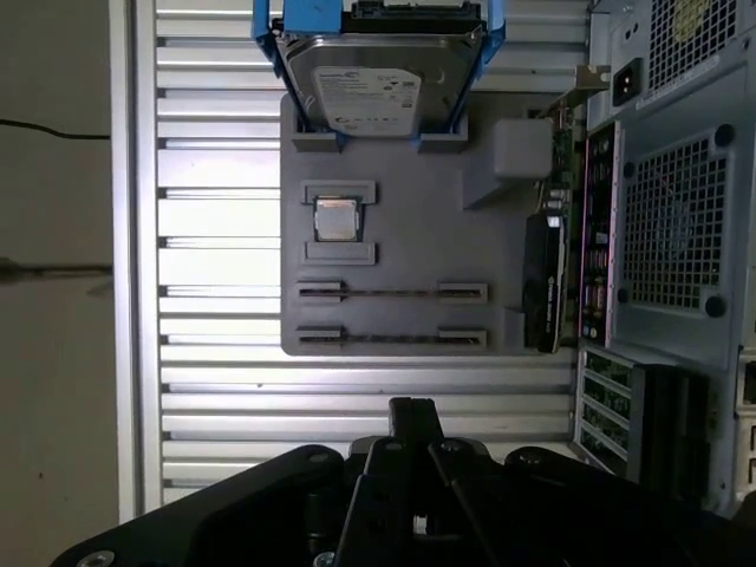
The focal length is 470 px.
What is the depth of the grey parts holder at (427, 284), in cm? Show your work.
Actual size ≈ 16.6 cm
Edge pixels: (415, 143), (415, 354)
Apparent size = 354 - 143 = 211 px
Distance from the camera = focal length · actual size / apparent size = 470 · 16.6 / 211 = 37.0 cm
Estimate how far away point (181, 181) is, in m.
0.371
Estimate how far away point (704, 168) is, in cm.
23.7
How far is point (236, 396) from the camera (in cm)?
38.1
